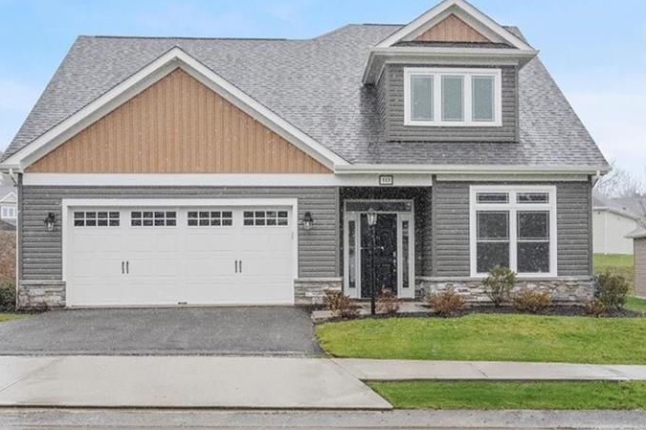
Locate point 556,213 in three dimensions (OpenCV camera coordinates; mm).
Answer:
(5592, -54, 19408)

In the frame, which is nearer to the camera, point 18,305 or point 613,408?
point 613,408

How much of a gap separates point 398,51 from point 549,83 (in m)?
5.73

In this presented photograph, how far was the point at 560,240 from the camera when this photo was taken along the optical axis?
19416mm

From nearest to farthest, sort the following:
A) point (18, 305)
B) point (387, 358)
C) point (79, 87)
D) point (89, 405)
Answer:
point (89, 405), point (387, 358), point (18, 305), point (79, 87)

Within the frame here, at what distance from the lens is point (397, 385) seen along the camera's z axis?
1016 cm

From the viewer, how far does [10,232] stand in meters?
35.6

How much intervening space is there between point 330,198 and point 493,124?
463 cm

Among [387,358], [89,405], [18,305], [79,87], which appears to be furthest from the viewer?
[79,87]

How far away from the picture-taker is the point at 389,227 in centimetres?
2028

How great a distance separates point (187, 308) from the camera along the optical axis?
58.4 ft

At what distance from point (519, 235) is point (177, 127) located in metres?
8.54

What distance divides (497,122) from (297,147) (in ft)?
17.0

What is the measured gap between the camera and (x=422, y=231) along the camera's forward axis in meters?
20.0

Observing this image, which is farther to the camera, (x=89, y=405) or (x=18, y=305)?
(x=18, y=305)

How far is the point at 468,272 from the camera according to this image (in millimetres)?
19124

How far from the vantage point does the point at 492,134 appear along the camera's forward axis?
1991cm

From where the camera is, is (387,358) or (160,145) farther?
(160,145)

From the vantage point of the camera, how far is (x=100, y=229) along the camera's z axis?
18.1 meters

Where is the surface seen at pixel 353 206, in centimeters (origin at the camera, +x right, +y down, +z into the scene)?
(77, -22, 2009)

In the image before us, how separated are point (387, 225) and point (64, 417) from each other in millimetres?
12803

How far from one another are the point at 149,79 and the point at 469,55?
7772 mm

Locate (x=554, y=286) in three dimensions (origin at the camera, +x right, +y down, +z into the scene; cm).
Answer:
(550, 170, 1931)
